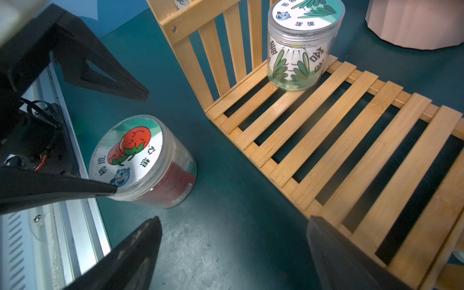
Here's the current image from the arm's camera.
Is the pointing axis of your fingers within 2 inches of the tomato lid at (124, 158)?
A. Yes
B. No
B
Aligning with the tomato jar at (141, 159). Lateral correction? Vertical correction?
A. left 3.3 inches; up 0.2 inches
B. right 3.3 inches; up 0.2 inches
A
The tomato jar at (141, 159): still ahead of the fingertips after they advance 4 inches in the direction they face?
A. Yes
B. No
B
